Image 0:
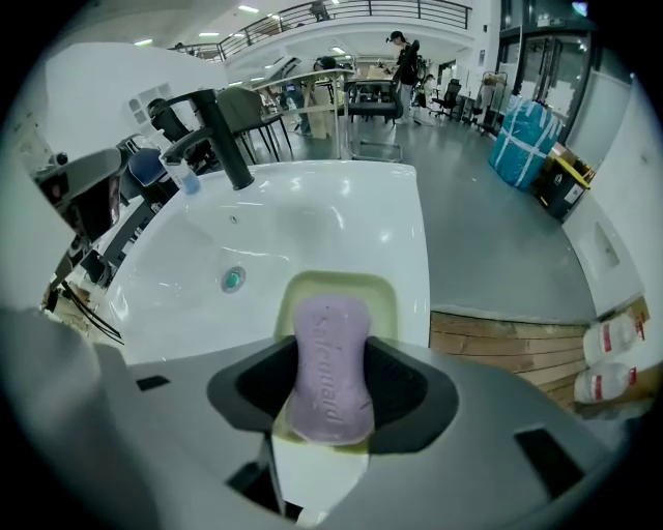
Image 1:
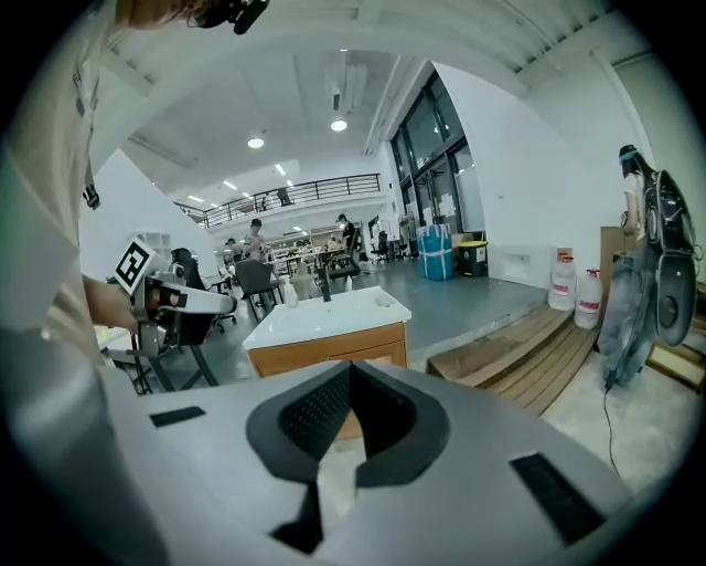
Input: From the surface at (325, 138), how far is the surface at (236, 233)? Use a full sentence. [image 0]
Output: A straight line from the surface at (325, 138) to the surface at (236, 233) would be 2133 mm long.
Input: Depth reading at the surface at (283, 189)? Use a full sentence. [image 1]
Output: From the look of it, the surface at (283, 189) is 6161 mm from the camera.
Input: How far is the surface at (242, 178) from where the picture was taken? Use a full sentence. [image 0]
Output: Along the camera's viewing axis, the surface at (242, 178) is 248 mm out.
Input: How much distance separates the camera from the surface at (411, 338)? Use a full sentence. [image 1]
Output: The surface at (411, 338) is at a depth of 1240 mm.
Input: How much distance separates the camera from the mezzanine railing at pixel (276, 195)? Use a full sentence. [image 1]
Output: Looking through the camera, the mezzanine railing at pixel (276, 195) is about 6312 mm away.
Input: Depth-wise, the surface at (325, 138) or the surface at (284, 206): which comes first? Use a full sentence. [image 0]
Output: Looking at the surface at (325, 138) and the surface at (284, 206), the camera sits closer to the surface at (284, 206).
